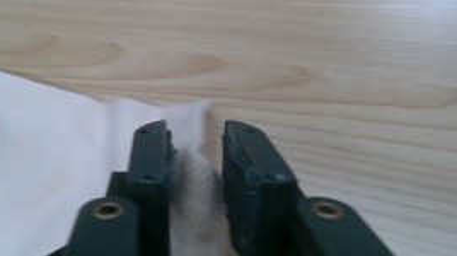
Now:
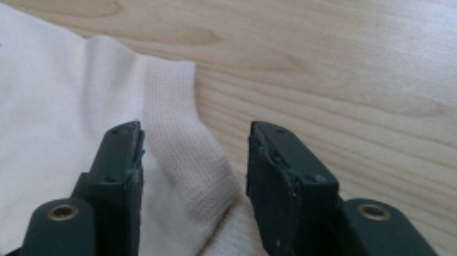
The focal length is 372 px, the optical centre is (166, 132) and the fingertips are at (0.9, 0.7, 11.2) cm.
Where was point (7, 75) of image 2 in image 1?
[32, 146]
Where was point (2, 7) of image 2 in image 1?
[13, 79]
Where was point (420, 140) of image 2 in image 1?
[448, 132]
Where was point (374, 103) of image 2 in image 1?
[392, 101]
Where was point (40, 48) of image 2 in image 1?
[60, 117]
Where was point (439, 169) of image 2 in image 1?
out of view
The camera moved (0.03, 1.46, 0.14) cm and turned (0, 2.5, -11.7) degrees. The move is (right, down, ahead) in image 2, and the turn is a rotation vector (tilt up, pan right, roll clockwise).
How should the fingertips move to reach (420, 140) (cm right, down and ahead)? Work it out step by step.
Same point in image 1: (448, 132)
Lens distortion: small
With the camera's turn undone = (448, 132) rotated by (0, -2.5, 11.7) degrees = (418, 186)
Disparity in y = 186 - 140 = 46 px
Pixels from centre = 186 - 132 = 54 px
Depth = (focal length · move down - pixels from centre · move ahead) / disparity = (372 · 1.46 - 54 · 0.14) / 46 = (543.12 - 7.56) / 46 = 535.56 / 46 = 11.6 cm
Right of the camera = (x - centre x) · depth / focal length = (420 - 166) · 11.6 / 372 = 7.9 cm
Down from the camera = (y - centre y) · depth / focal length = (140 - 132) · 11.6 / 372 = 0.2 cm
Offset = (right, down, depth) - fingertips = (7.9, 0.2, 11.6) - (0.9, 0.7, 11.2) = (7.0, -0.5, 0.4) cm
If I closed now, would that point be between the fingertips? no
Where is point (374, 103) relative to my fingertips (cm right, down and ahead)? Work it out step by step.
Same point in image 1: (392, 101)
Lens distortion: small
With the camera's turn undone = (392, 101) rotated by (0, -2.5, 11.7) degrees = (372, 145)
Disparity in y = 145 - 103 = 42 px
Pixels from centre = 145 - 132 = 13 px
Depth = (focal length · move down - pixels from centre · move ahead) / disparity = (372 · 1.46 - 13 · 0.14) / 42 = (543.12 - 1.82) / 42 = 541.3 / 42 = 12.9 cm
Right of the camera = (x - centre x) · depth / focal length = (374 - 166) · 12.9 / 372 = 7.2 cm
Down from the camera = (y - centre y) · depth / focal length = (103 - 132) · 12.9 / 372 = -1.0 cm
Offset = (right, down, depth) - fingertips = (7.2, -1.0, 12.9) - (0.9, 0.7, 11.2) = (6.3, -1.7, 1.7) cm
If I closed now, would that point be between the fingertips? no
